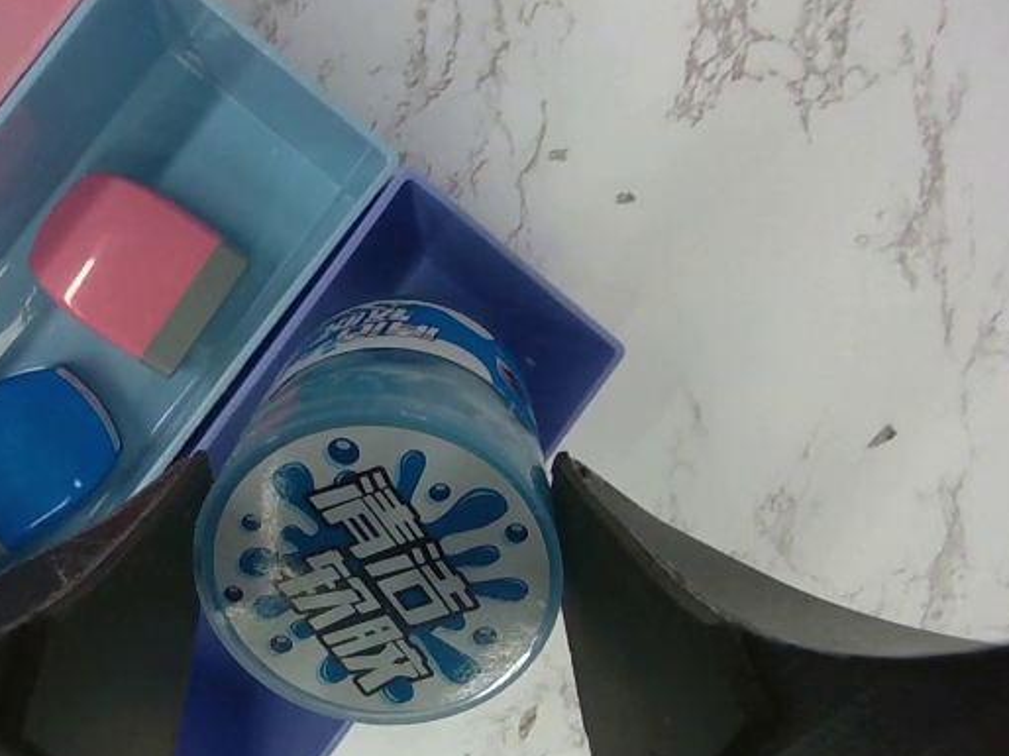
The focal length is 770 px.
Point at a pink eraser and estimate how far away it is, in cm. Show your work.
Location: (122, 258)
Edge pixels: (54, 212), (209, 319)
Apparent size = √((209 - 54)² + (319 - 212)²) = 188 px
Actual size ≈ 5.1 cm
Distance from the camera = focal length × actual size / apparent size = 770 × 5.1 / 188 = 20.9 cm
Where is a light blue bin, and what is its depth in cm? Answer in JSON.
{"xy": [152, 91], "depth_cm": 22.9}
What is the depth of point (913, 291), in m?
0.29
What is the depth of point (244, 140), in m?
0.24
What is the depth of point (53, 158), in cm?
20.7
